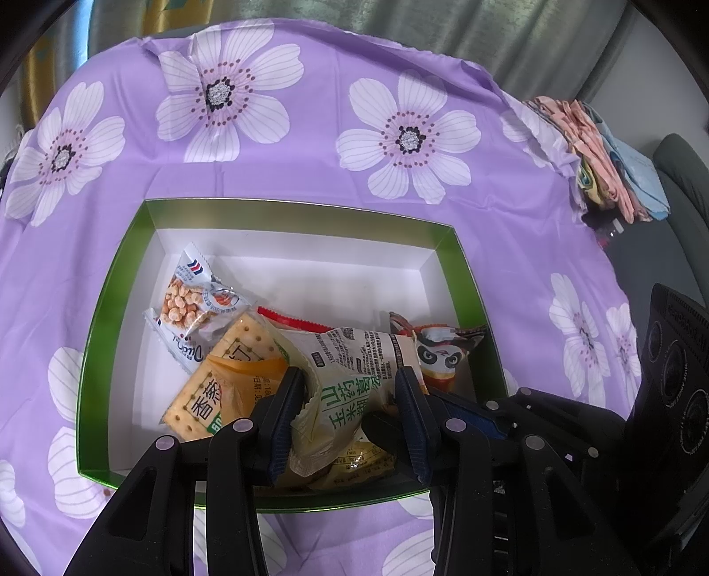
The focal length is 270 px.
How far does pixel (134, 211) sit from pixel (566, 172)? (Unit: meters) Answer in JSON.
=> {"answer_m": 0.754}
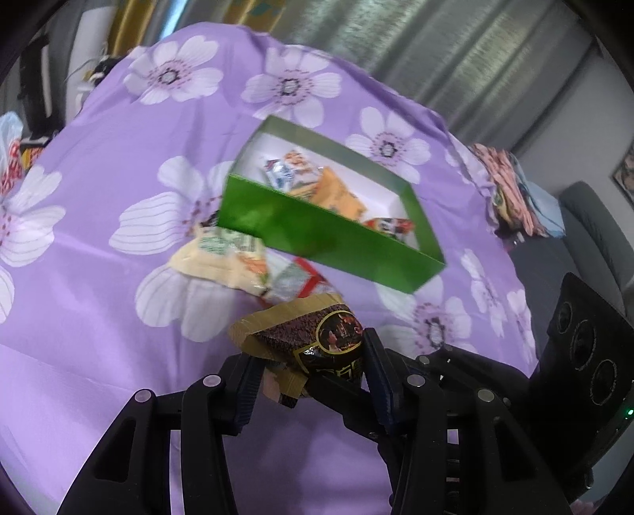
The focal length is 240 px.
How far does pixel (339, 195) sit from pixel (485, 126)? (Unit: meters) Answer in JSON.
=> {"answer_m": 1.296}
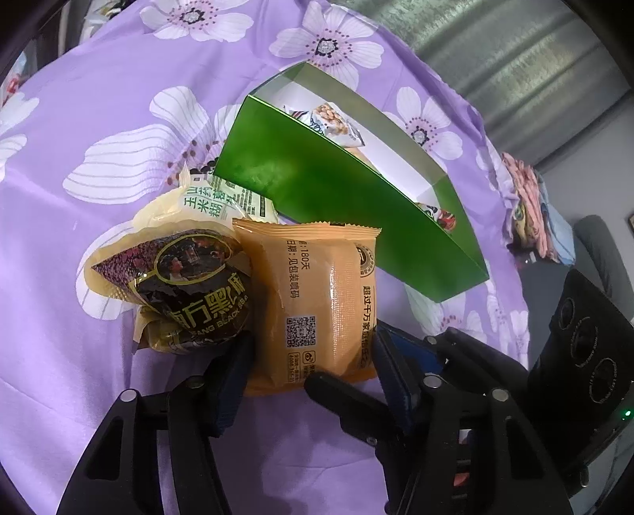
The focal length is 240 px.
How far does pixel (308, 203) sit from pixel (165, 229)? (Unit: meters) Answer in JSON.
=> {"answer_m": 0.101}
